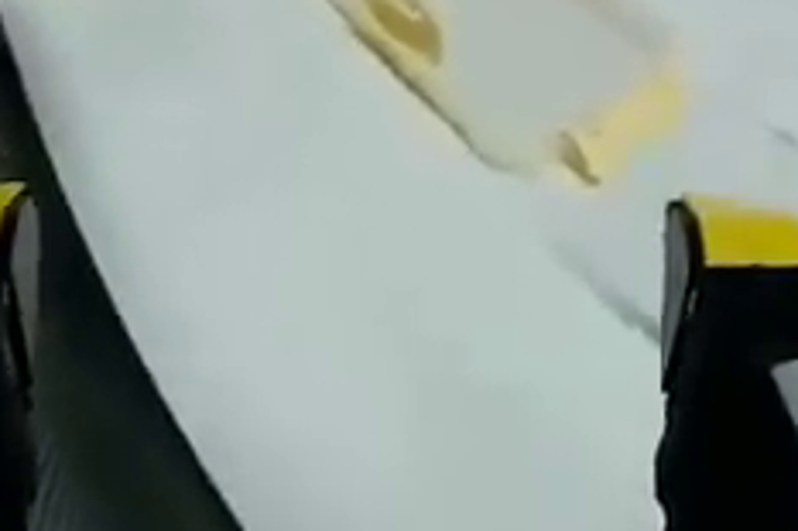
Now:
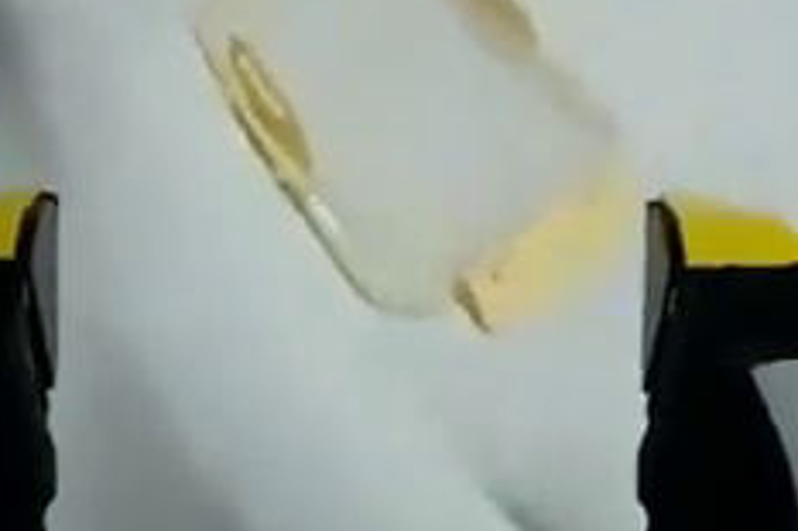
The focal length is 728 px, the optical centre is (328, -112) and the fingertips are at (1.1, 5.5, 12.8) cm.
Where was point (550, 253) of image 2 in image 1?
[634, 128]
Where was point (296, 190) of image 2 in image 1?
[421, 83]
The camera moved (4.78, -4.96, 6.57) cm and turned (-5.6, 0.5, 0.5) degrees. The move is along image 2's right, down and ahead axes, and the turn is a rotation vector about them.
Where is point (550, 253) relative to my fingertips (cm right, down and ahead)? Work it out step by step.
Match in image 1: (634, 128)
Lens distortion: too large to triangulate
Depth by eye ≈ 20.4 cm
Right of the camera ≈ 7.1 cm
Down from the camera ≈ 11.7 cm
Offset = (right, down, depth) − fingertips = (7.1, 11.7, 20.4) − (1.1, 5.5, 12.8) = (6.0, 6.2, 7.6) cm
Would closing now pinch that exact spot? no
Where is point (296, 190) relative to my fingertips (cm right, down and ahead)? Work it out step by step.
Match in image 1: (421, 83)
Lens distortion: large, but it mostly cancels out here
With the camera's turn undone = (421, 83) rotated by (5.6, -0.5, -0.5) degrees = (414, 8)
Disparity in y = 8 − 190 = -182 px
Pixels from centre = 8 − (-112) = 120 px
Depth = (focal length × move down − pixels from centre × move ahead) / disparity = (728 × (-4.96) − 120 × 6.57) / (-182) = (-3610.88 − 788.4) / (-182) = -4399.28 / (-182) = 24.2 cm
Right of the camera ≈ -1.2 cm
Down from the camera ≈ 10.7 cm
Offset = (right, down, depth) − fingertips = (-1.2, 10.7, 24.2) − (1.1, 5.5, 12.8) = (-2.3, 5.2, 11.4) cm
Would closing now pinch that exact spot? no
